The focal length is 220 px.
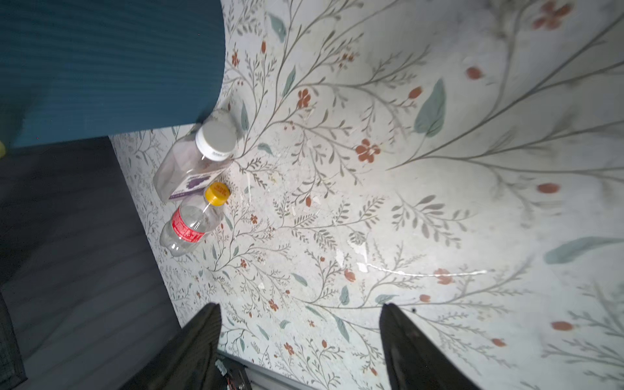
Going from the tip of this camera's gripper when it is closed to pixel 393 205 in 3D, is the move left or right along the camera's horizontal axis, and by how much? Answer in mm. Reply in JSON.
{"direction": "right", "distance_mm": 74}

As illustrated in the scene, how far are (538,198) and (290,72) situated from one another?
19.7 cm

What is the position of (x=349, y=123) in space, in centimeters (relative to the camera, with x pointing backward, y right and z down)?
(-18.0, 4.0, -5.2)

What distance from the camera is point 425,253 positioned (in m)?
0.166

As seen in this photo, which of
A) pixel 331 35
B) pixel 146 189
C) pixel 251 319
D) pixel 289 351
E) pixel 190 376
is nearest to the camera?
pixel 190 376

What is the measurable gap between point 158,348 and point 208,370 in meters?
0.814

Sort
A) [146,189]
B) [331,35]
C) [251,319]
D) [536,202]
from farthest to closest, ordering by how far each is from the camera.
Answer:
1. [146,189]
2. [251,319]
3. [331,35]
4. [536,202]

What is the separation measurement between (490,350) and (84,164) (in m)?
0.955

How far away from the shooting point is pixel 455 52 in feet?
0.421

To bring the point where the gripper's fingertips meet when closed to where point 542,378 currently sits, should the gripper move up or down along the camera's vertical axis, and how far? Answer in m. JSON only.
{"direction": "down", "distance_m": 0.061}

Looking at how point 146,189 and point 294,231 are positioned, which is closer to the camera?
point 294,231

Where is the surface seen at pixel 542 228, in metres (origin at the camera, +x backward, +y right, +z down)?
(-0.122, 0.135, 0.020)

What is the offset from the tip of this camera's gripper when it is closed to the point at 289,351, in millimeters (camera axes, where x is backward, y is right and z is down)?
(-225, -17, 170)

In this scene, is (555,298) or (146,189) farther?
(146,189)

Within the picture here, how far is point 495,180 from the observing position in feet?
0.428

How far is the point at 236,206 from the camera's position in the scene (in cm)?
31.6

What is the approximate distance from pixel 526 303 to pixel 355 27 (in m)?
0.204

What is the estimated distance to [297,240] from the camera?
0.829ft

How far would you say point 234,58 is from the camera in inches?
9.69

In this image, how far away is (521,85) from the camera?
115mm

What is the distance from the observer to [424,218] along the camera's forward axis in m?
0.161

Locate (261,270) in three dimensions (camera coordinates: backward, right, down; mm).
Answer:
(-315, -58, 108)

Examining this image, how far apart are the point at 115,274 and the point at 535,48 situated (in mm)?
909

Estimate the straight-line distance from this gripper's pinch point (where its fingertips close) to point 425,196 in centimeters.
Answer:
11.9

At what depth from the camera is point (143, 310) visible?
671 millimetres

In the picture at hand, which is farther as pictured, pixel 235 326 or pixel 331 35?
pixel 235 326
